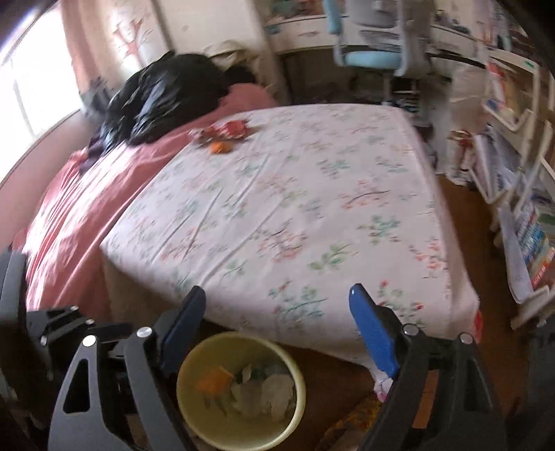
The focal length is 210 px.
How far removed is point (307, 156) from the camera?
1.012 feet

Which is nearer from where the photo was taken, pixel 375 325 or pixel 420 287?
pixel 375 325

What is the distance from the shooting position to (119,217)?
13.12 inches

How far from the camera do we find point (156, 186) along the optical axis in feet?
1.205

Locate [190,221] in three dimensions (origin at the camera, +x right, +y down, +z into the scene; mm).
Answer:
(-114, -14, 264)

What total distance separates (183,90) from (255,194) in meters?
0.571

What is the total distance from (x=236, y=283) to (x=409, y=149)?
0.305 metres

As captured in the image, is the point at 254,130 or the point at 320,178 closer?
the point at 320,178

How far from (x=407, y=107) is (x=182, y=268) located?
1.544 m

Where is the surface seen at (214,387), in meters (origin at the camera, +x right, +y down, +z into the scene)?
(-0.137, 0.339, 0.362)

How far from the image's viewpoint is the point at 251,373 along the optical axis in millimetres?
433

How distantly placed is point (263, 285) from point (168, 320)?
106 millimetres

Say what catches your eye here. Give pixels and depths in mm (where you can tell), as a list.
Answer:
- pink blanket [86, 208]
- orange scrap [214, 380]: 368 mm
- blue chair [371, 56]
- pale yellow bin [221, 338]: 324 mm
- floral sheet [295, 208]: 235 mm

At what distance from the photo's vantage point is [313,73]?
1328mm

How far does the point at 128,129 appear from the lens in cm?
62.1

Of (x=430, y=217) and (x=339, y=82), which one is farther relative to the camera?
(x=339, y=82)

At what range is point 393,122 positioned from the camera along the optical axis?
337 mm

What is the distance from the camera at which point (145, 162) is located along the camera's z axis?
0.411m
